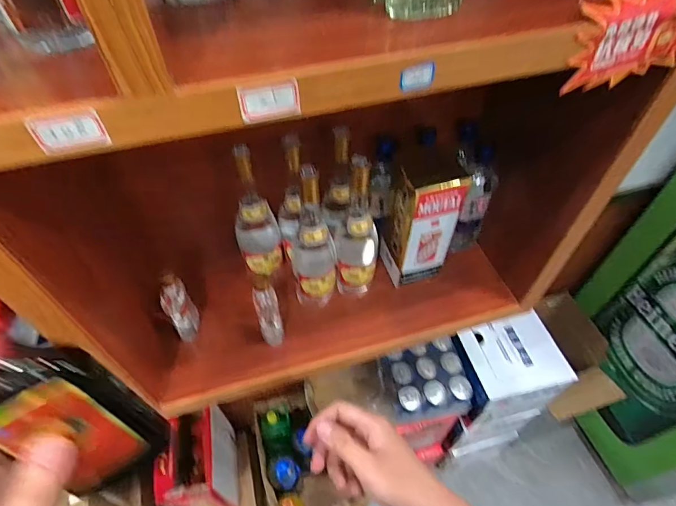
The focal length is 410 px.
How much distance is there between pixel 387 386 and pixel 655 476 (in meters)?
1.005

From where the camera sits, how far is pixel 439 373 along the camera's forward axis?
1054mm

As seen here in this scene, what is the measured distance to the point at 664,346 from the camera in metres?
1.113

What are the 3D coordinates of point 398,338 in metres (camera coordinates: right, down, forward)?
(0.120, 0.170, 0.824)

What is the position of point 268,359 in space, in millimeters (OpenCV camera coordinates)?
(-117, 181, 696)

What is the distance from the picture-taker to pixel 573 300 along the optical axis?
1.382 meters

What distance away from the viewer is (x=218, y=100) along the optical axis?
287 millimetres

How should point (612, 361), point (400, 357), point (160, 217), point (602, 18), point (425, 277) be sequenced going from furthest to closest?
1. point (612, 361)
2. point (400, 357)
3. point (425, 277)
4. point (160, 217)
5. point (602, 18)

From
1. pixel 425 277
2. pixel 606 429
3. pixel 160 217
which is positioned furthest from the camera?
pixel 606 429

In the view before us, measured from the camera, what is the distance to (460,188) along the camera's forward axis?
0.603 meters

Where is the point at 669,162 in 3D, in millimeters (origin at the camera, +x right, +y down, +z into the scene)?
(763, -208, 964)

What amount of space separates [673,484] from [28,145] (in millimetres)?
1768

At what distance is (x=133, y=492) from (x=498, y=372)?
0.953 m

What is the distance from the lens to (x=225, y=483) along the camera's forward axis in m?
1.231

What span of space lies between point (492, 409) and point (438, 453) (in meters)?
0.288

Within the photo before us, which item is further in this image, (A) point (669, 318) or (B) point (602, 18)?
(A) point (669, 318)

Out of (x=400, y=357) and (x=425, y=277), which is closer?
(x=425, y=277)

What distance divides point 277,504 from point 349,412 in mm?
1026

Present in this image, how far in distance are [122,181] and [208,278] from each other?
0.220 meters

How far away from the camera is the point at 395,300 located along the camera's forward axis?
80.1 centimetres

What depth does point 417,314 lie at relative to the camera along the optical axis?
2.681 ft

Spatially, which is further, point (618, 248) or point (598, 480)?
point (598, 480)

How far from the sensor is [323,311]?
2.466 ft
